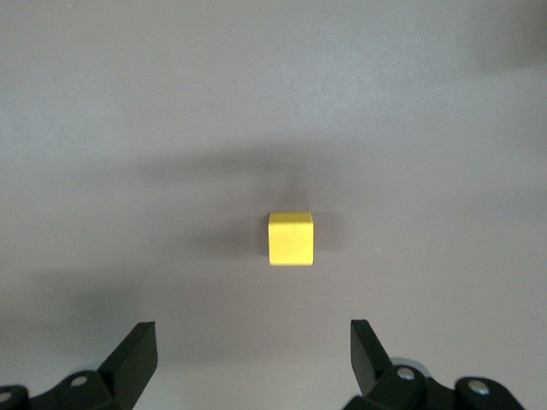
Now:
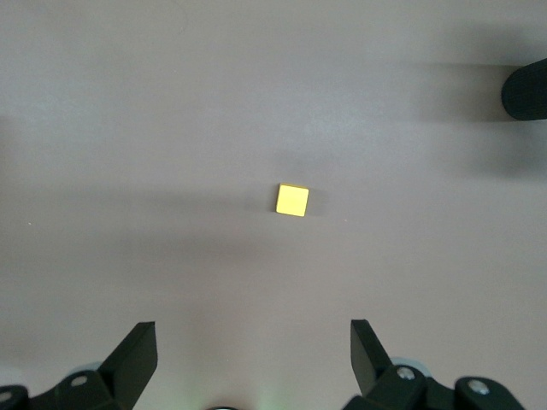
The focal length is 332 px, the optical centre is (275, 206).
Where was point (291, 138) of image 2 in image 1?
[273, 145]
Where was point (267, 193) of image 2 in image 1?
[254, 231]
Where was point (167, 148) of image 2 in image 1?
[100, 193]
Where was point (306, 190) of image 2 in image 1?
[309, 225]
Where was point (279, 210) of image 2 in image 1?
[273, 261]
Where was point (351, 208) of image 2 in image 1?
[384, 232]
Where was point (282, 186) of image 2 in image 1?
[273, 225]
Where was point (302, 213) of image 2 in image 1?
[308, 260]
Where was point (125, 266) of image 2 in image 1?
[91, 352]
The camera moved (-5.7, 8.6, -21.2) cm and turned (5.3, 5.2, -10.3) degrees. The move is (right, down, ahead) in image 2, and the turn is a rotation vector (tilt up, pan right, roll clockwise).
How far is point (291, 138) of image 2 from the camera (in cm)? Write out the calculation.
Match in image 1: (273, 145)
Lens distortion: small
Without the rotation = (273, 145) rotated by (-5.3, -5.2, 10.3) degrees = (251, 174)
Shift in x = 251 − 291 = -40 px
Pixels from centre = 251 − 275 = -24 px
Depth = (focal length × move right − pixels from centre × move ahead) ÷ shift = (332 × (-5.7) − (-24) × (-21.2)) ÷ (-40) = (-1892.4 − 508.8) ÷ (-40) = -2401.2 ÷ (-40) = 60.0 cm
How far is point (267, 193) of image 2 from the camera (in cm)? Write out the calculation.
Match in image 1: (254, 231)
Lens distortion: small
Without the rotation = (254, 231) rotated by (-5.3, -5.2, 10.3) degrees = (216, 255)
Shift in y = 255 − 193 = 62 px
Pixels from centre = 255 − 206 = 49 px
Depth = (focal length × move down − pixels from centre × move ahead) ÷ shift = (332 × 8.6 − 49 × (-21.2)) ÷ 62 = (2855.2 − (-1038.8)) ÷ 62 = 3894 ÷ 62 = 62.8 cm
